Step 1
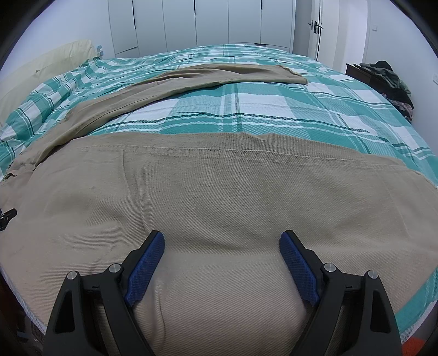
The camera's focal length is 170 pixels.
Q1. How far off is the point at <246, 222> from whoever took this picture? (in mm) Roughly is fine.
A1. 104mm

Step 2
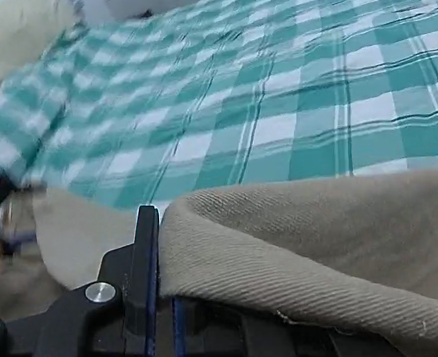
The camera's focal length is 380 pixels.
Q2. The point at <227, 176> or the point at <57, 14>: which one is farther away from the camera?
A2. The point at <57, 14>

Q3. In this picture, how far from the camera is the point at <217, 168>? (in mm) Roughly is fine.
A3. 698mm

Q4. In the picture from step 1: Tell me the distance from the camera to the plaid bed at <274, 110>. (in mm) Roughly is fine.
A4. 212mm

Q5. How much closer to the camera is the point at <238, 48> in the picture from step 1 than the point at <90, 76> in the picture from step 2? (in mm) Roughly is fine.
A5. 512mm

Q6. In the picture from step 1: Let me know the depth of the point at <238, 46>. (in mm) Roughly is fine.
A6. 963mm

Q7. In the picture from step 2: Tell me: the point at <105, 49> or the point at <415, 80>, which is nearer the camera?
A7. The point at <415, 80>

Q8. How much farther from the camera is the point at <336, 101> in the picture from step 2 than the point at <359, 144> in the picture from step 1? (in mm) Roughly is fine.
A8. 524mm

